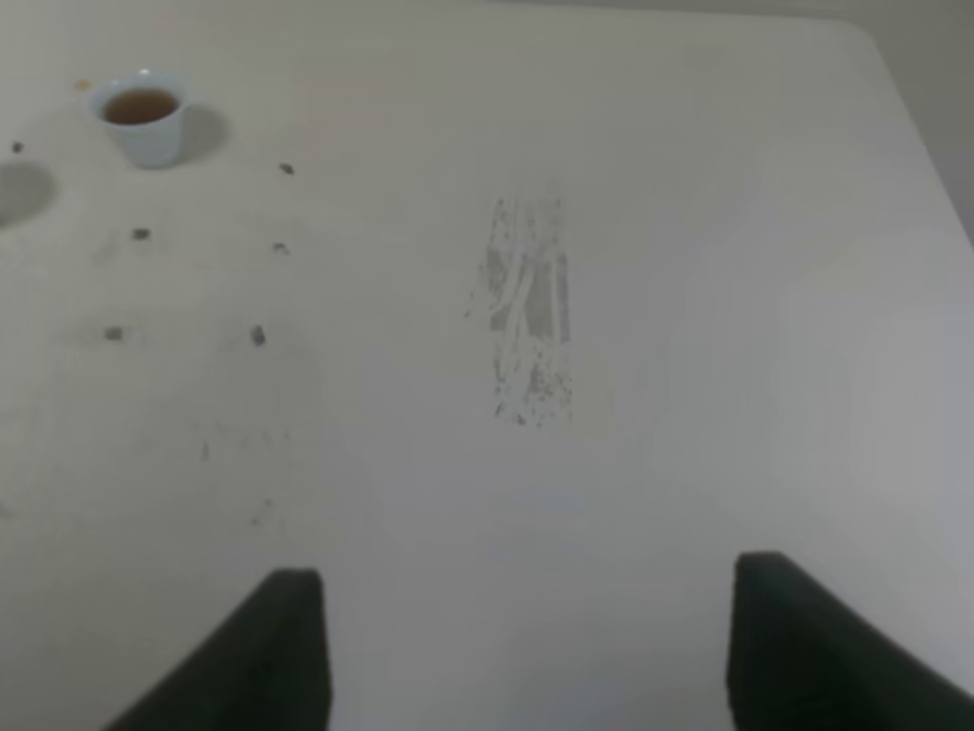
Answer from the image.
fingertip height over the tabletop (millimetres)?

243mm.

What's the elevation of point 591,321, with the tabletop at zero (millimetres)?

0mm.

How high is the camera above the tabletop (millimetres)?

353mm.

